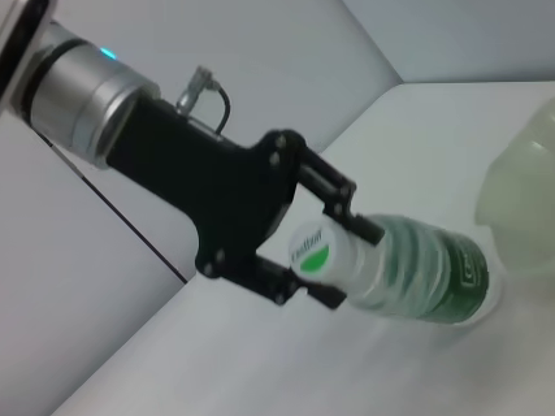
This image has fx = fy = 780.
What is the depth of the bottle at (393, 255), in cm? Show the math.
True size: about 5.7 cm
Endpoints: (385, 314), (399, 216)
Apparent size = sqrt((399 - 385)^2 + (314 - 216)^2) = 99 px
Distance from the camera = focal length * true size / apparent size = 780 * 5.7 / 99 = 44.9 cm
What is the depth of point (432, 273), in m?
0.461
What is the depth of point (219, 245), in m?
0.410
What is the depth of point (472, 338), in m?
0.520
